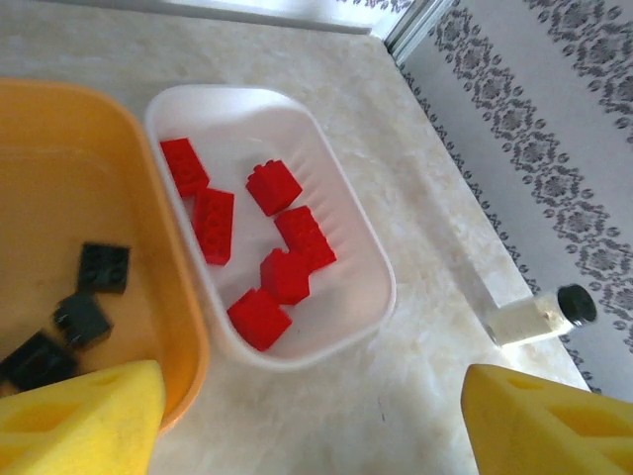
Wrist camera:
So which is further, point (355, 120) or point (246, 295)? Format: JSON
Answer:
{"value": "point (355, 120)"}
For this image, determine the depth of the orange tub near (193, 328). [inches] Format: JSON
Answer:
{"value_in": 9.6}
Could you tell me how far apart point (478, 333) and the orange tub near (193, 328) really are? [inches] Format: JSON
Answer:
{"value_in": 13.7}
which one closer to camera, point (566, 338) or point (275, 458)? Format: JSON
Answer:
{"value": "point (275, 458)"}
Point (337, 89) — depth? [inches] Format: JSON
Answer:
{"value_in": 20.9}
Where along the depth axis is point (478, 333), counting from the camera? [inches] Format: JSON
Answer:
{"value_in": 17.9}
